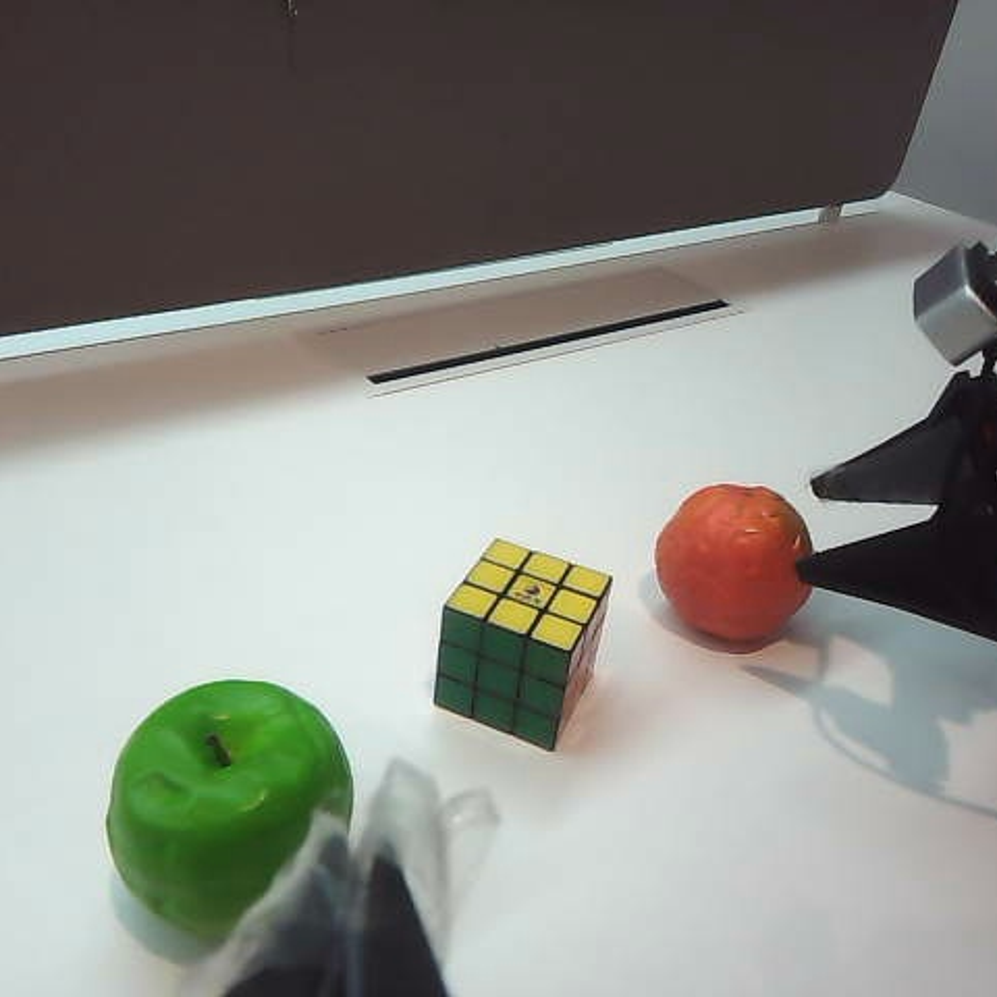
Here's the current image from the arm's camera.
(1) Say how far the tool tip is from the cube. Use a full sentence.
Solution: From the end effector fingertips to the cube it is 28.5 cm.
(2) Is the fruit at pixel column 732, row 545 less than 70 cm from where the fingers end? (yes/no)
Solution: Yes.
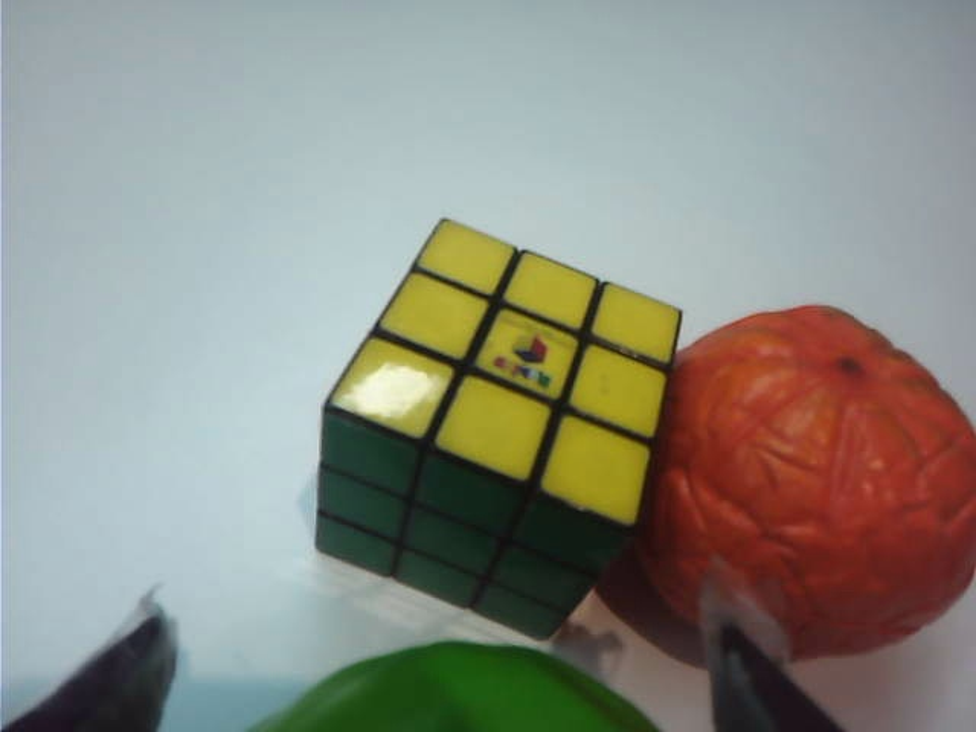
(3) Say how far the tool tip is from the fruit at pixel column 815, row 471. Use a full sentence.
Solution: From the end effector fingertips to the fruit at pixel column 815, row 471 it is 7.1 cm.
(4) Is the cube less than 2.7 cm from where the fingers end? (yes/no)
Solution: No.
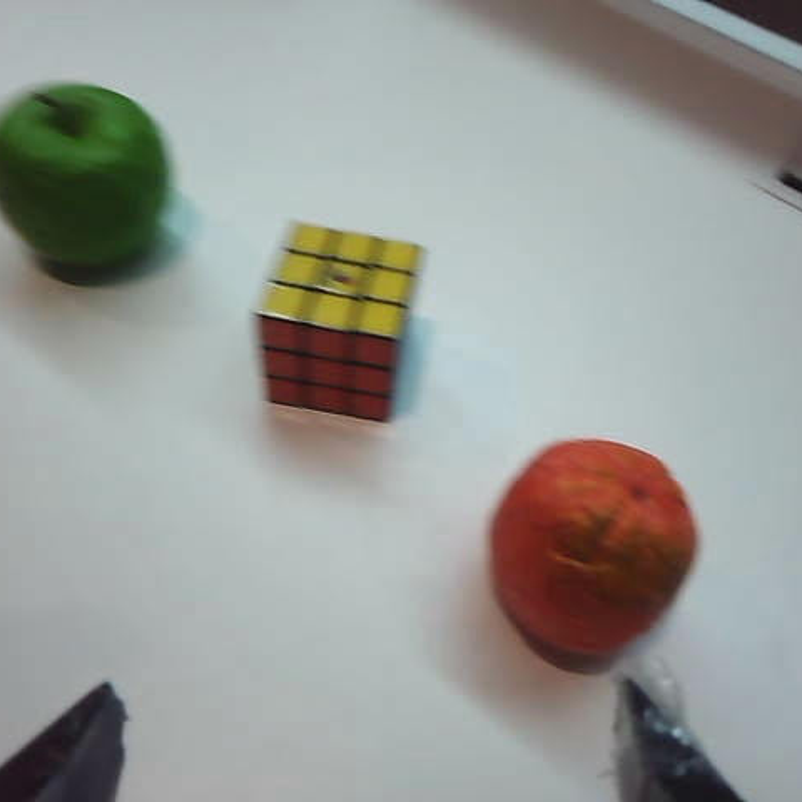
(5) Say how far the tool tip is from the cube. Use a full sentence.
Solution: From the end effector fingertips to the cube it is 24.4 cm.
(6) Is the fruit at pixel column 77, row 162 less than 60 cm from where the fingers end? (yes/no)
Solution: Yes.
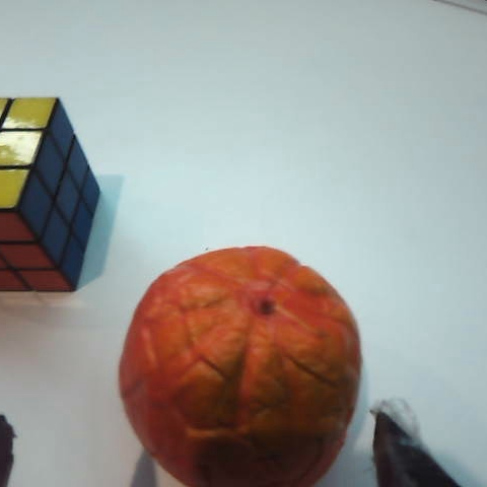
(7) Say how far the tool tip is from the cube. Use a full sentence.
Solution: From the end effector fingertips to the cube it is 10.9 cm.
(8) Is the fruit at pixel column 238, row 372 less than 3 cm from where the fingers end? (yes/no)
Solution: Yes.
